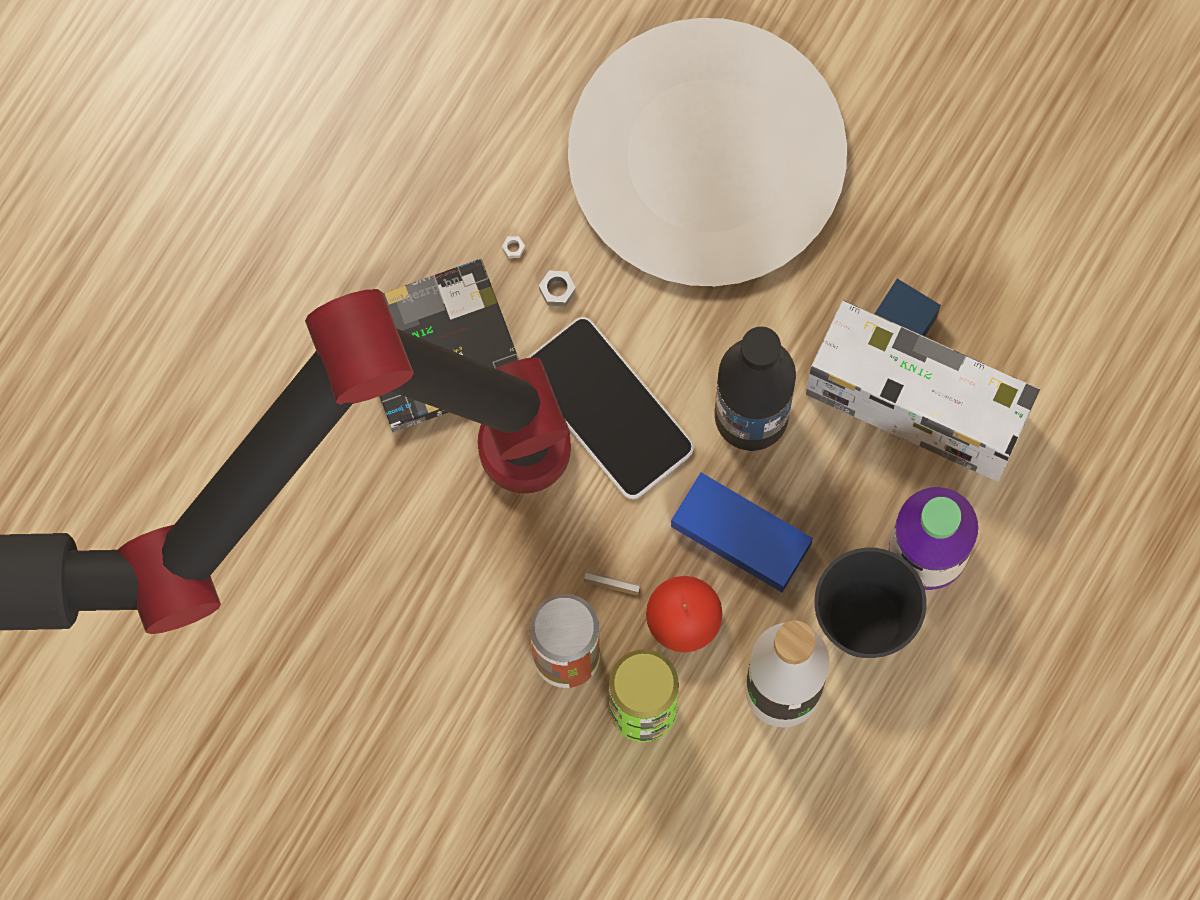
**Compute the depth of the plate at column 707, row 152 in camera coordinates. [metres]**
3.36

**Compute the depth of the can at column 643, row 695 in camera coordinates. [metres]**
3.14

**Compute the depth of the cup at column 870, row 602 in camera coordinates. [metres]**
3.28

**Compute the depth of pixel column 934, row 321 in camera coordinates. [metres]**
3.33

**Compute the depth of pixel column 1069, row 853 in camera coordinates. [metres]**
3.24

